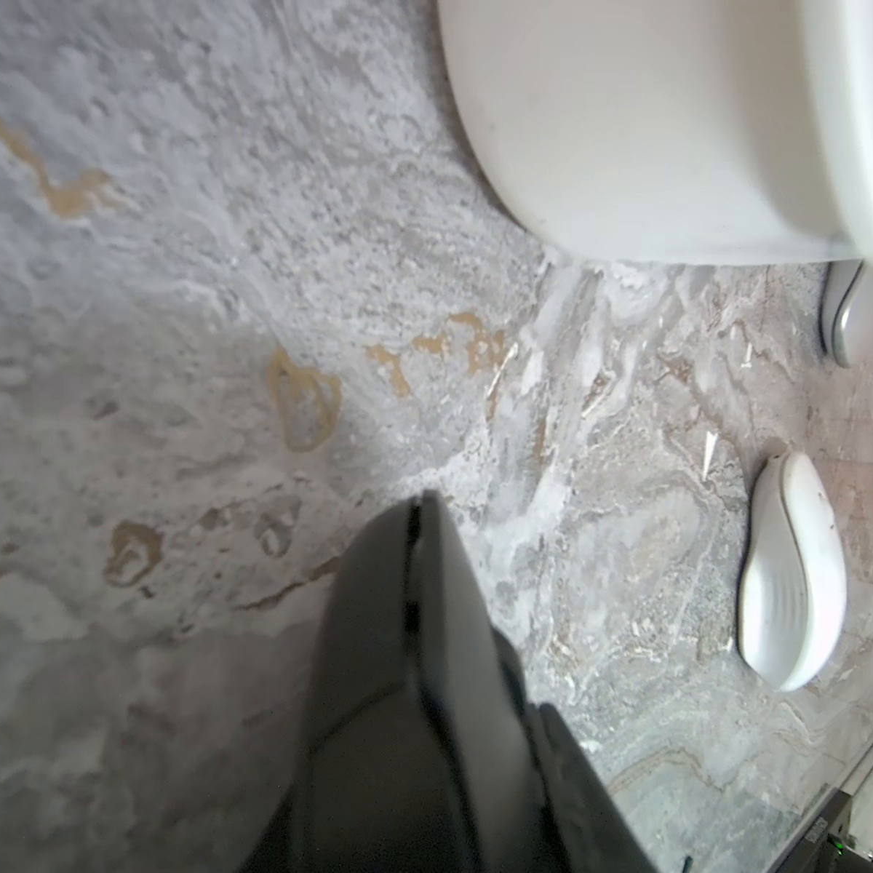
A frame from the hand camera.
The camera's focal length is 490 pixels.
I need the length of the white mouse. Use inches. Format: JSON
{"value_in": 4.1}
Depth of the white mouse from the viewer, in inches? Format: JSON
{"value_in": 8.4}
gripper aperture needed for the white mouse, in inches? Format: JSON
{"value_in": 1.8}
